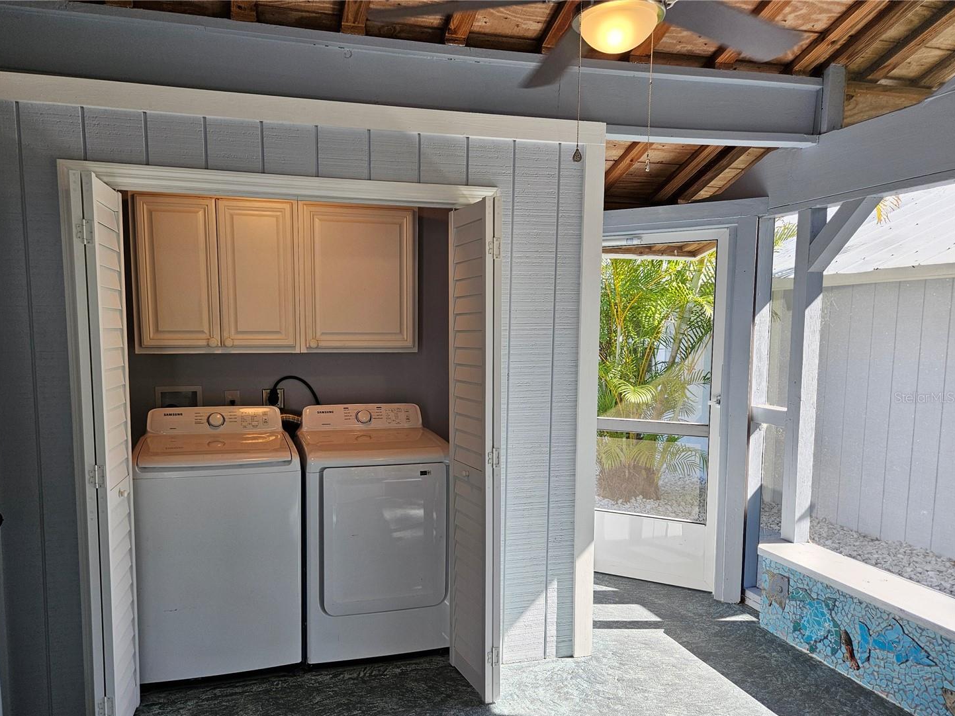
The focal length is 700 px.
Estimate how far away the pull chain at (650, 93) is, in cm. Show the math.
Edge pixels: (652, 32), (647, 172)
True size ≈ 37.5 cm
Size in pixels = √((652 - 647)² + (172 - 32)²) = 140 px
Distance from the camera = focal length × true size / size in pixels = 700 × 37.5 / 140 = 187.5 cm
